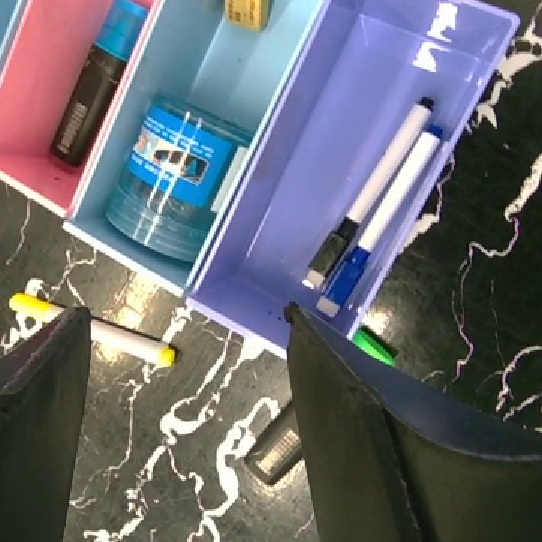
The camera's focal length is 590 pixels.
Tell me the sideways distance I'd have to cover to line up with the yellow-and-white pen at [150, 351]. [mm] Answer in a sentence.
Answer: Relative to the jaws, the side-to-side position of the yellow-and-white pen at [150, 351] is 23 mm to the left.
Determine whether the blue-capped white marker at [346, 276] is within 400 mm of the end-effector fingertips.
Answer: yes
Robot self-check: advance 70 mm in gripper direction; still short of the yellow-and-white pen at [150, 351]?
Answer: yes
